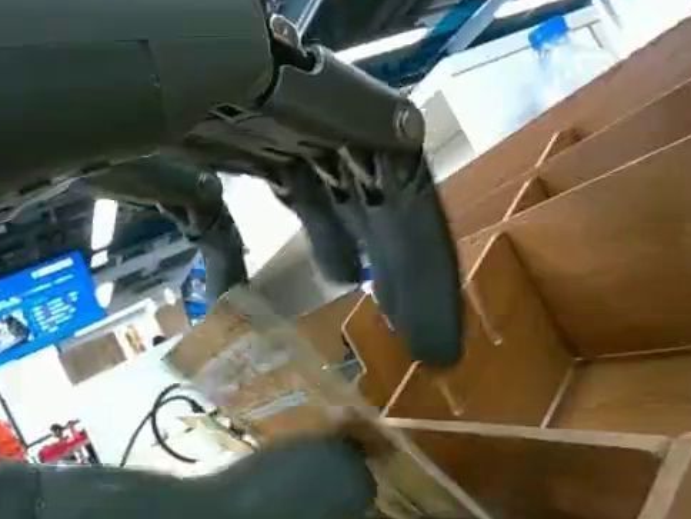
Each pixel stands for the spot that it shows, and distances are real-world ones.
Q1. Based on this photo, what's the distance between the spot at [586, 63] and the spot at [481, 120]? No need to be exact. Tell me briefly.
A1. approx 4in

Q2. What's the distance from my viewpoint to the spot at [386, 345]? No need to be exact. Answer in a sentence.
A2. It's roughly 12in from the lens.

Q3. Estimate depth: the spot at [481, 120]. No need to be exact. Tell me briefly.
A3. Roughly 21in from the viewpoint.

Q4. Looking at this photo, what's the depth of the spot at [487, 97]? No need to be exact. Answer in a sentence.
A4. The depth is 21in.

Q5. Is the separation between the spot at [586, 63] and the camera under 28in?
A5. Yes

